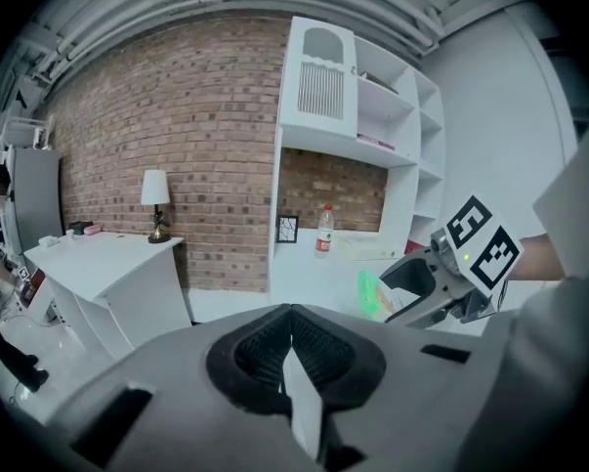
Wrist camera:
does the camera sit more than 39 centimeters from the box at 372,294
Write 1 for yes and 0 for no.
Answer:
0
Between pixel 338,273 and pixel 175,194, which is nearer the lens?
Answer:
pixel 338,273
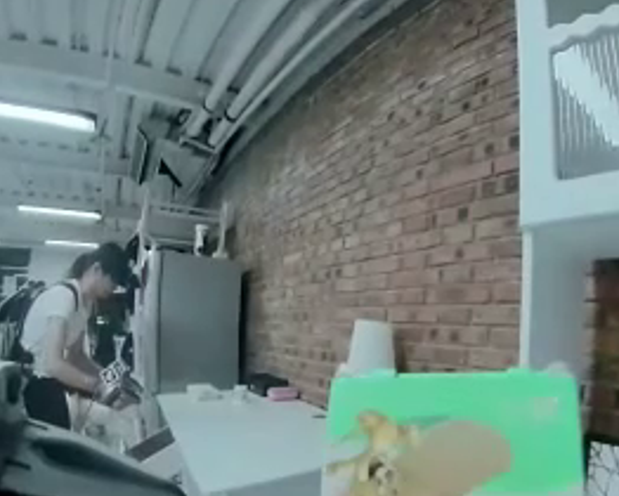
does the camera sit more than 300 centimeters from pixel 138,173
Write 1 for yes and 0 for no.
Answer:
1
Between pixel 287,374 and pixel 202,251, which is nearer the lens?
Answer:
pixel 287,374
